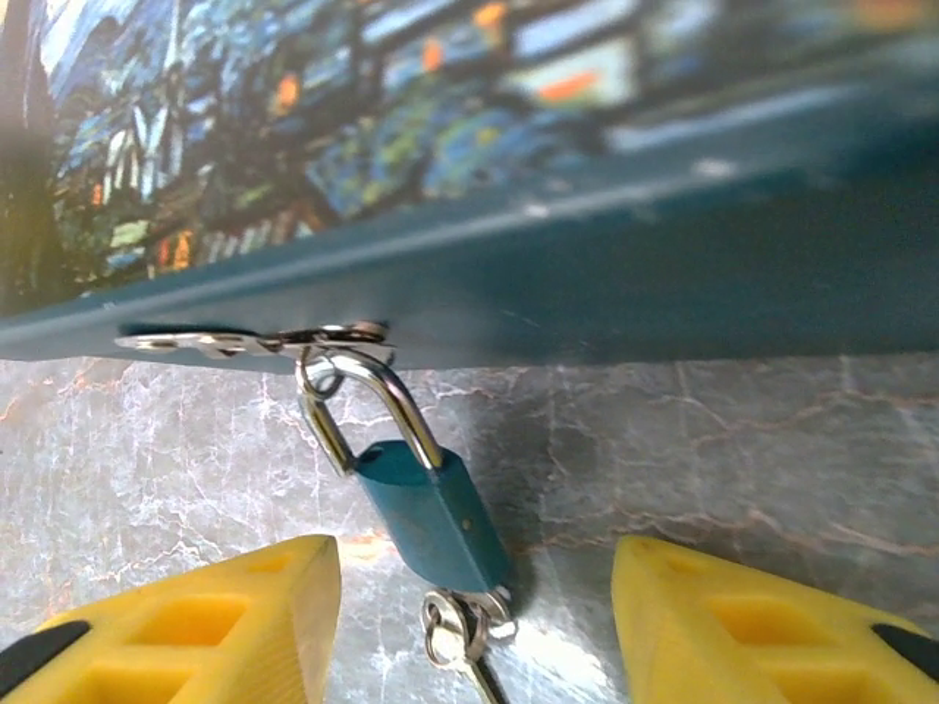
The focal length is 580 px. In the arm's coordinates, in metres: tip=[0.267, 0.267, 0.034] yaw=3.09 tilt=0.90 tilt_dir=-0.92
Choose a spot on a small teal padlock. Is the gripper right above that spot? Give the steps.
Small teal padlock: pixel (433, 519)
Spot straight below the gripper: (500, 557)
Offset right in the picture: about -0.006 m
Offset up in the picture: about 0.007 m
Picture right, in the arm's axes = (cos(yaw), sin(yaw)) = (cos(3.09), sin(3.09)) = (-0.999, 0.052)
Picture up, in the arm's axes = (-sin(yaw), cos(yaw)) = (-0.052, -0.999)
Move = offset right * picture right + offset up * picture up = -0.006 * (-0.999, 0.052) + 0.007 * (-0.052, -0.999) = (0.006, -0.007) m
Target = tip + move = (0.267, 0.267) + (0.006, -0.007) = (0.273, 0.260) m
Length of the move = sqrt(0.006^2 + (-0.007)^2) = 0.009 m
Lined up (within 0.02 m)? 0.009 < 0.02, so yes
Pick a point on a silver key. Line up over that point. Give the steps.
Silver key: pixel (467, 646)
Spot straight below the gripper: (500, 557)
Offset right in the picture: about -0.016 m
Offset up in the picture: about -0.020 m
Picture right, in the arm's axes = (cos(yaw), sin(yaw)) = (cos(3.09), sin(3.09)) = (-0.999, 0.052)
Picture up, in the arm's axes = (-sin(yaw), cos(yaw)) = (-0.052, -0.999)
Move = offset right * picture right + offset up * picture up = -0.016 * (-0.999, 0.052) + (-0.020) * (-0.052, -0.999) = (0.017, 0.019) m
Target = tip + move = (0.267, 0.267) + (0.017, 0.019) = (0.284, 0.286) m
Length of the move = sqrt(0.017^2 + 0.019^2) = 0.025 m
Lined up to begin with (within 0.02 m)? 0.025 >= 0.02, so no
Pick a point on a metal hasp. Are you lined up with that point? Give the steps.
Metal hasp: pixel (251, 342)
Spot straight below the gripper: (500, 557)
Offset right in the picture: about -0.006 m
Offset up in the picture: about 0.031 m
Picture right, in the arm's axes = (cos(yaw), sin(yaw)) = (cos(3.09), sin(3.09)) = (-0.999, 0.052)
Picture up, in the arm's axes = (-sin(yaw), cos(yaw)) = (-0.052, -0.999)
Move = offset right * picture right + offset up * picture up = -0.006 * (-0.999, 0.052) + 0.031 * (-0.052, -0.999) = (0.004, -0.031) m
Target = tip + move = (0.267, 0.267) + (0.004, -0.031) = (0.271, 0.236) m
Length of the move = sqrt(0.004^2 + (-0.031)^2) = 0.031 m
Lined up (within 0.02 m)? 0.031 >= 0.02, so no
